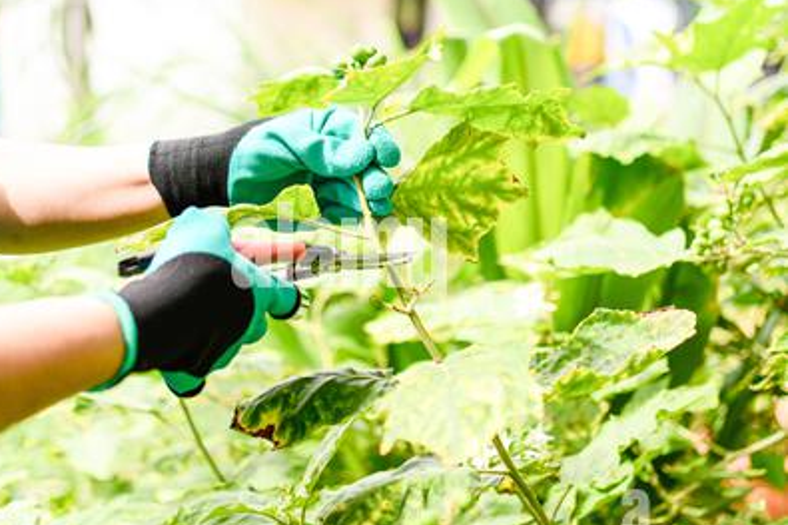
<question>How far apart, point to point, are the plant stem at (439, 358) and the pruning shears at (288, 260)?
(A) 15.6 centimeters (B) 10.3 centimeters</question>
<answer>A</answer>
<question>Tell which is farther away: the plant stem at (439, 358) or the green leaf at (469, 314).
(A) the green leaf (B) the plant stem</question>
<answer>A</answer>
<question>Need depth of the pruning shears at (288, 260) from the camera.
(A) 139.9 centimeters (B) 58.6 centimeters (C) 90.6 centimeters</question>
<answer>A</answer>
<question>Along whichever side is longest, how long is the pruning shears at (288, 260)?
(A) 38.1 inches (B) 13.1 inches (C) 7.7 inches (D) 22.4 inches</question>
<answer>C</answer>
